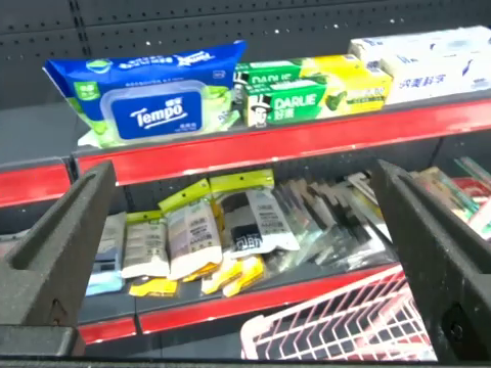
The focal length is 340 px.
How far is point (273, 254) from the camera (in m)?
0.877
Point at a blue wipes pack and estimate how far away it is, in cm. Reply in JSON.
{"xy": [147, 98], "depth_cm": 36.6}
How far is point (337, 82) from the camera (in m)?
0.463
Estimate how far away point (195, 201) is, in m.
0.852
